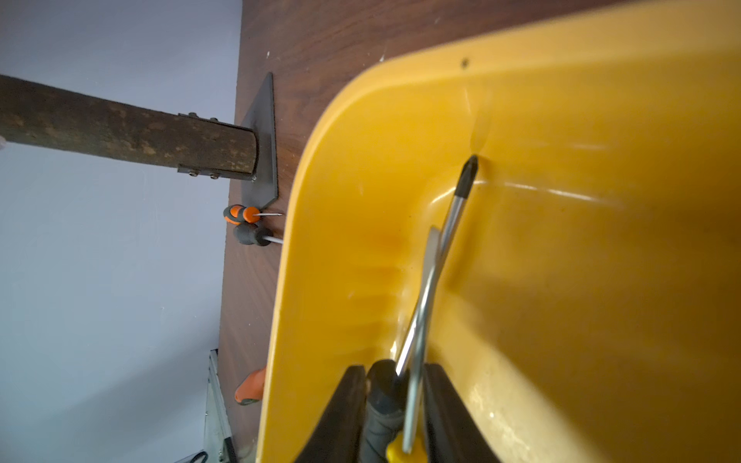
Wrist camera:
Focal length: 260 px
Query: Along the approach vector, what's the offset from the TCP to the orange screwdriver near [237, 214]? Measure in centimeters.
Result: 24.1 cm
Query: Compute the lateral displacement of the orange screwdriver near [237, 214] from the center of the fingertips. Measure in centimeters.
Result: 18.7 cm left
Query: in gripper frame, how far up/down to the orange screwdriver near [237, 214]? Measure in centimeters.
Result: 4.0 cm down
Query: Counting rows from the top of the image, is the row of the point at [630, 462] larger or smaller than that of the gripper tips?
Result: larger
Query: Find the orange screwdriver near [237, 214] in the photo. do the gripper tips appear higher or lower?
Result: lower
